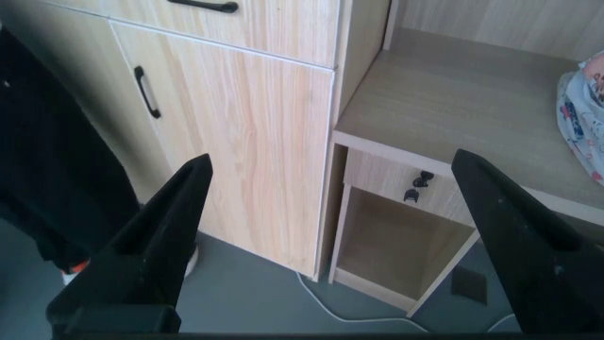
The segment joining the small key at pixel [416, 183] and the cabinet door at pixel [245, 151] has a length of 0.372 meters.
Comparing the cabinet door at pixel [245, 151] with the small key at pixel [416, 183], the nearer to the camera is the small key.
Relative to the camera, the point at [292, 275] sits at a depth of 1.101 meters.
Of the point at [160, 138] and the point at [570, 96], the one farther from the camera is the point at [160, 138].
